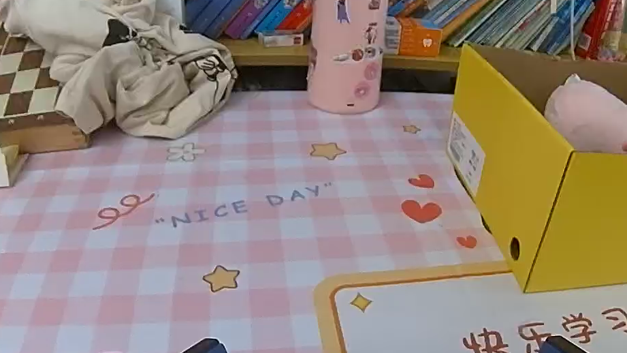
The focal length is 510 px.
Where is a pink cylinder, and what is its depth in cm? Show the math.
Pixel: (348, 39)
Edges: (310, 36), (384, 43)
Size in pixels = √((384 − 310)² + (43 − 36)²) = 74 px
Physical size ≈ 8.2 cm
Distance = focal length × physical size / size in pixels = 510 × 8.2 / 74 = 56.5 cm
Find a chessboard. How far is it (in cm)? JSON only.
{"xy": [18, 90], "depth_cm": 42.0}
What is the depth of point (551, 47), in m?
0.76
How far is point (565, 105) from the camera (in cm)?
45.1
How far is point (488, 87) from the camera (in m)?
0.41
